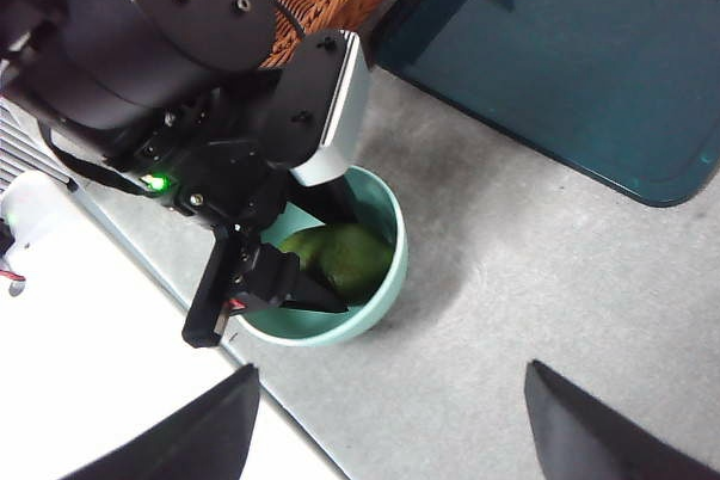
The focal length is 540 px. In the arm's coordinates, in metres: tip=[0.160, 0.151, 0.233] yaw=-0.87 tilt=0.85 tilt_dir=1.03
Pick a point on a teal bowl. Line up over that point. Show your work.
Teal bowl: at (295, 328)
Spot straight below the gripper: (517, 447)
Offset right in the image: about -0.119 m
Offset up in the image: about 0.065 m
Image right, in the arm's axes = (cos(yaw), sin(yaw)) = (cos(-0.87), sin(-0.87)) = (0.645, -0.764)
Image up, in the arm's axes = (-sin(yaw), cos(yaw)) = (0.764, 0.645)
Move = offset right * image right + offset up * image up = -0.119 * (0.645, -0.764) + 0.065 * (0.764, 0.645) = (-0.027, 0.133) m
Goal = tip + move = (0.160, 0.151) + (-0.027, 0.133) = (0.133, 0.284) m
Distance to move = sqrt((-0.027)^2 + 0.133^2) = 0.136 m
Lined up before moving (within 0.02 m)? 0.136 >= 0.02, so no
